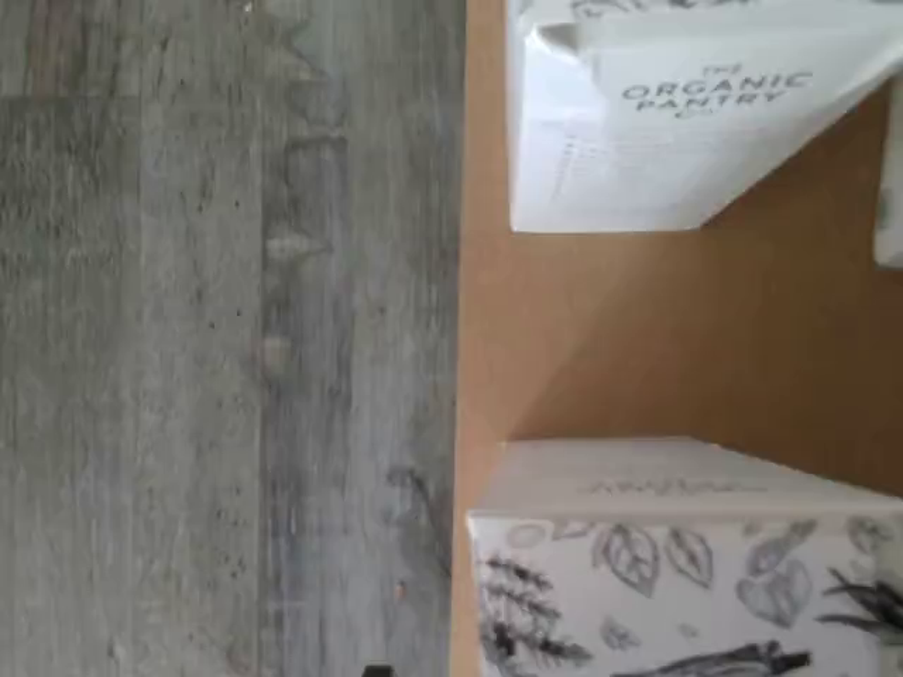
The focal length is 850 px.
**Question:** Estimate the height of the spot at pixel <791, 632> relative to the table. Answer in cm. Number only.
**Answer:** 18.9

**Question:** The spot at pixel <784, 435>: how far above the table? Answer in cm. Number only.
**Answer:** 0.0

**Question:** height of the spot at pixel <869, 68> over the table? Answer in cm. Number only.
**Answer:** 16.8

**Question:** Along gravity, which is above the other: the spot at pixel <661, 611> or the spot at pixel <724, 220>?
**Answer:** spot at pixel <661, 611>

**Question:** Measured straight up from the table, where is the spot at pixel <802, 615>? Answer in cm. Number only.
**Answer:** 18.9

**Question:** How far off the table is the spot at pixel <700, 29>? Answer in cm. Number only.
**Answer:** 18.3

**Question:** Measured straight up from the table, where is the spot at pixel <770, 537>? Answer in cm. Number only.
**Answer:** 18.9

